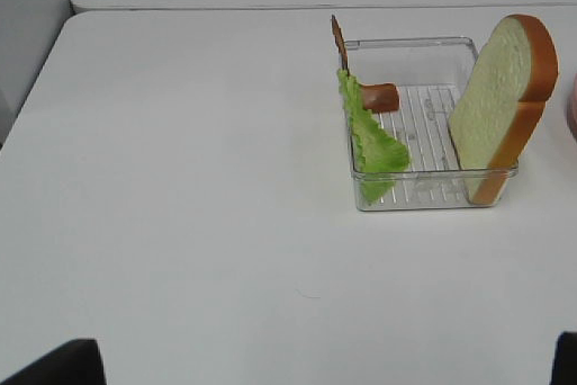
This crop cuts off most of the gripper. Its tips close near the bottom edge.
Query: is the green lettuce leaf at (372, 141) on the gripper's right side
Result: yes
Query: If the end effector travels 900 millimetres straight along where it's pointed, does it stop short of the green lettuce leaf at (372, 141)?
Result: no
